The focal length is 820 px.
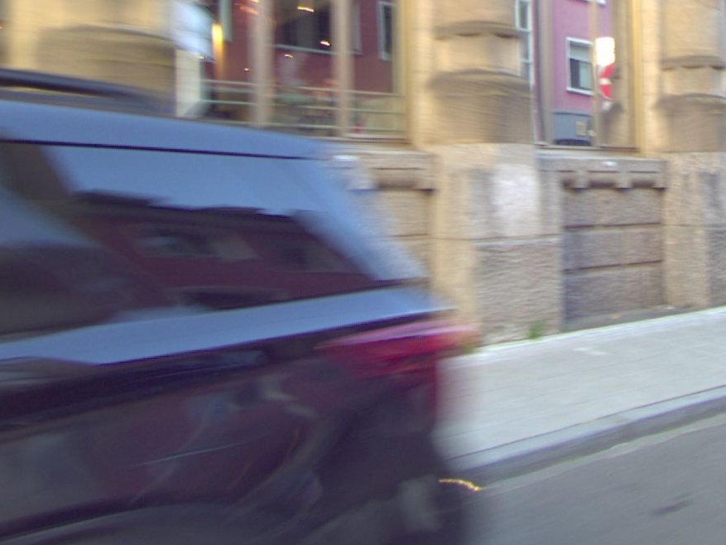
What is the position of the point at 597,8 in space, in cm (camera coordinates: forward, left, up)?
(913, -275, 297)

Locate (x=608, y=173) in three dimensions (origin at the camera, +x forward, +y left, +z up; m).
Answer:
(8.74, -2.72, 1.03)

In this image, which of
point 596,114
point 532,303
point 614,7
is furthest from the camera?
point 614,7

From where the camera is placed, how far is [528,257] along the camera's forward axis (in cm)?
749

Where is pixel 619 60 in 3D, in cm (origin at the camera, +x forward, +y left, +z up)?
(1001, -330, 261)

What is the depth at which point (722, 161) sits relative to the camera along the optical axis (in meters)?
9.02

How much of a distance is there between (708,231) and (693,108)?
140cm

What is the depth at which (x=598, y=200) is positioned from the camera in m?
8.78

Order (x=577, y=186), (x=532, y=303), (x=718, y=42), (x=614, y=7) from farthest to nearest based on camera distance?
(x=718, y=42) > (x=614, y=7) > (x=577, y=186) > (x=532, y=303)

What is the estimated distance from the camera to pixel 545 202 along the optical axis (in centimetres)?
763

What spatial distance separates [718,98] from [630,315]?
277 centimetres

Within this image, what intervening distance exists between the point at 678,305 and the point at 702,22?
324cm

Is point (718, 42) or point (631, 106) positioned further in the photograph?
point (718, 42)

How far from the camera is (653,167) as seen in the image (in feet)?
29.9

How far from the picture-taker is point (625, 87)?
32.0 feet

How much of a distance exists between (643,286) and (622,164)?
1.41m

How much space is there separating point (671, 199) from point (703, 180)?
0.50 metres

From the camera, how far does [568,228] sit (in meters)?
8.58

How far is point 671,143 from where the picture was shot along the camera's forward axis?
9237 millimetres

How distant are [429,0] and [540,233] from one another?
94.1 inches

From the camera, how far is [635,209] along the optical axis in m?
9.08

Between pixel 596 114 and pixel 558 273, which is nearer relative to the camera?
pixel 558 273

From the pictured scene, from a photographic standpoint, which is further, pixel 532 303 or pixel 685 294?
pixel 685 294
